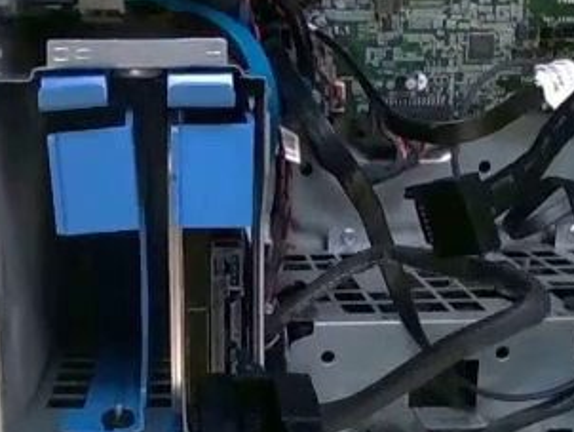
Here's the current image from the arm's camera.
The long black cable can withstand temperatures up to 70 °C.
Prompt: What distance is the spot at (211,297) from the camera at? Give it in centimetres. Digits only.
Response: 20.0

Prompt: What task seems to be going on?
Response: Working on a computer's drives and cables

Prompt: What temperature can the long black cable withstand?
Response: The long black cable can withstand up to 70 °C.

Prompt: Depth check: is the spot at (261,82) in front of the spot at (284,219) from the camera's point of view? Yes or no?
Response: yes

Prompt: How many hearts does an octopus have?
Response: An octopus has three hearts.

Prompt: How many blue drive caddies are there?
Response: Two

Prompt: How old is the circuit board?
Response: The photo doesn't show how old the circuit board is.

